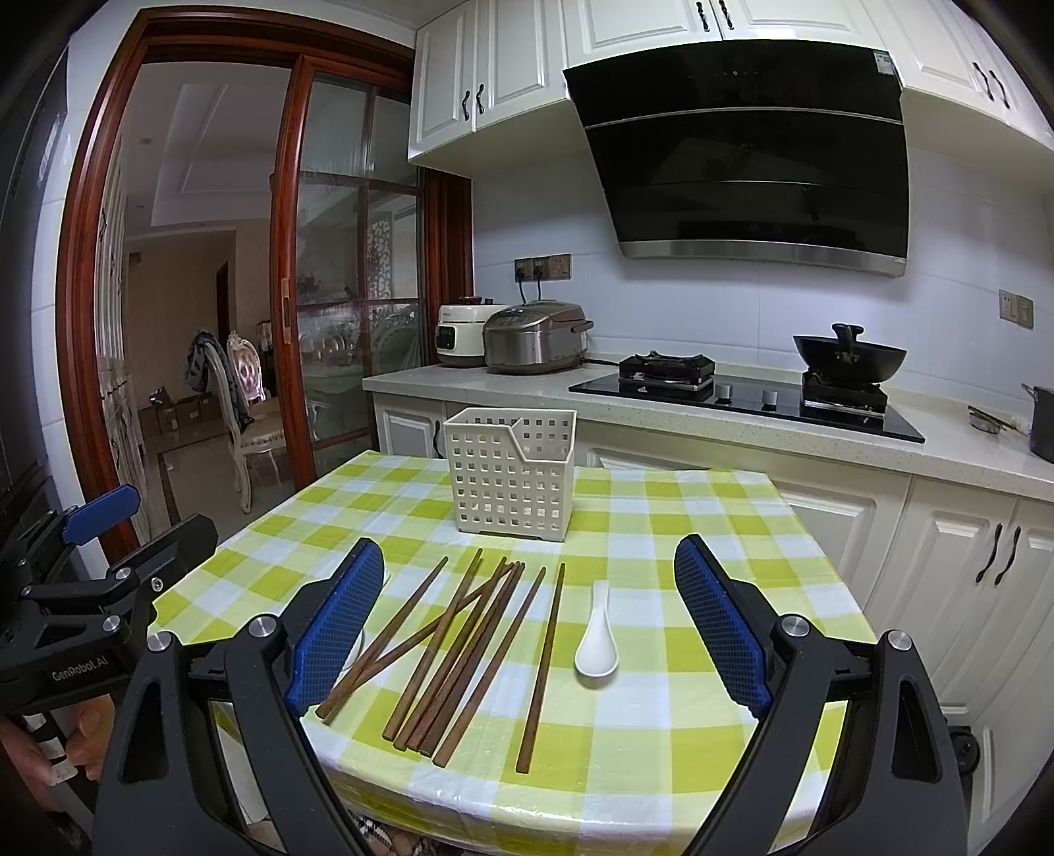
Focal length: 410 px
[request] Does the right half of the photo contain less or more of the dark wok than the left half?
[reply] more
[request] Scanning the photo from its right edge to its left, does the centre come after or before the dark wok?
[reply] after
